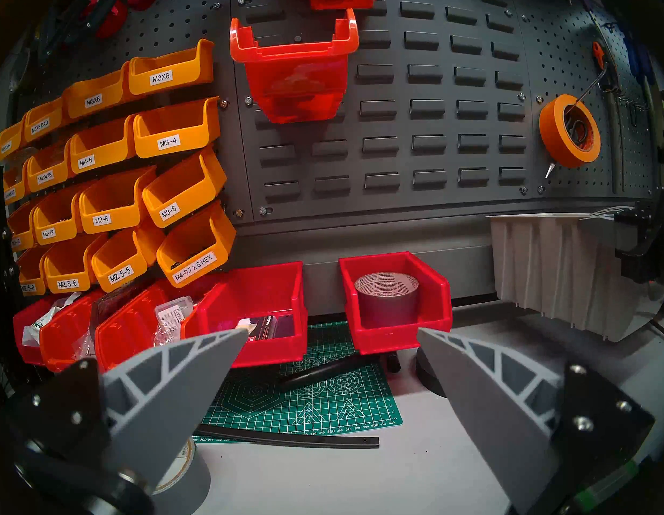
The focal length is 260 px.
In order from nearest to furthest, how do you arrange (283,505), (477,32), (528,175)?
(283,505) → (477,32) → (528,175)

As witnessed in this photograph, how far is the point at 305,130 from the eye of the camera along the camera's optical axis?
35.4 centimetres

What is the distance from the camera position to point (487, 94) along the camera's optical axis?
0.356 metres

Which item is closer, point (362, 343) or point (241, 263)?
point (362, 343)

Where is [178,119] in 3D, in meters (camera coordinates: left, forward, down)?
(0.204, 0.316, -0.184)

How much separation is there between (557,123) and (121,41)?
670 millimetres

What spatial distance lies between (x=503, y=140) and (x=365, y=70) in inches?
9.27

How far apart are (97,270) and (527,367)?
44.1 cm

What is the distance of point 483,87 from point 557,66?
0.600ft

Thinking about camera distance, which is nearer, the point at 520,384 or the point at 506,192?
the point at 520,384

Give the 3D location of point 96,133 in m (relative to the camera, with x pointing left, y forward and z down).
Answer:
(0.329, 0.297, -0.174)

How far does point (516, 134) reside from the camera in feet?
1.230

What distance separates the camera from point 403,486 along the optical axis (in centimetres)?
20.8

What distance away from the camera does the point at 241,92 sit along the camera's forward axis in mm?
334

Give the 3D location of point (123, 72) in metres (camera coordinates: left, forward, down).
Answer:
(0.247, 0.244, -0.220)

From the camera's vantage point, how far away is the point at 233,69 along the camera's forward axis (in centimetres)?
32.4

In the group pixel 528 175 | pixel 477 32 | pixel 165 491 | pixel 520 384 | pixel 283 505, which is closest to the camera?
pixel 520 384

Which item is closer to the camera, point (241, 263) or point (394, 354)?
point (394, 354)

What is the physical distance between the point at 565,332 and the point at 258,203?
0.555 m

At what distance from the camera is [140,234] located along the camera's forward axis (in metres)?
0.302

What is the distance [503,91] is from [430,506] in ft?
1.765

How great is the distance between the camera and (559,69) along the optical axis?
0.347 meters

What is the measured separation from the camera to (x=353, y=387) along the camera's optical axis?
1.124 feet
